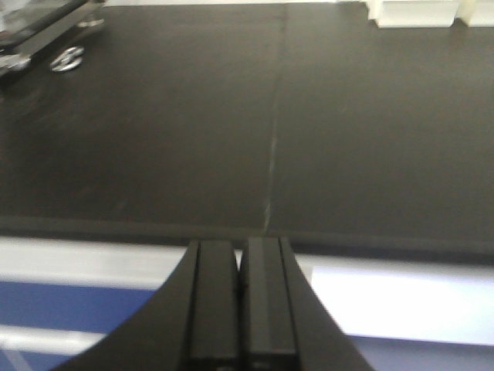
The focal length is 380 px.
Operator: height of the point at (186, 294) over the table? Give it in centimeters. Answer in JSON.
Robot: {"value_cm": 16.0}
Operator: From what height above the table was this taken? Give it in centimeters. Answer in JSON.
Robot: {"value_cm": 23.4}
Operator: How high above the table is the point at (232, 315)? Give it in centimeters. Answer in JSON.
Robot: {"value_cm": 15.9}
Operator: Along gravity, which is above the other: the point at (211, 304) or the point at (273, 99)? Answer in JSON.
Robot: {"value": "point at (211, 304)"}
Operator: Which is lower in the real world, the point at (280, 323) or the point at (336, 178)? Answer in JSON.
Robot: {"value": "point at (336, 178)"}
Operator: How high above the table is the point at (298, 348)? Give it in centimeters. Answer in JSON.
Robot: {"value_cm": 16.5}
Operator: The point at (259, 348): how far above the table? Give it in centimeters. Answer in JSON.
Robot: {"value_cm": 16.2}
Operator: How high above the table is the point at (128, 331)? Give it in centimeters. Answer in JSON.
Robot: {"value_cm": 16.7}
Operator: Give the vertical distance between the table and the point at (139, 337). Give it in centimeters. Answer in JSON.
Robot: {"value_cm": 16.8}
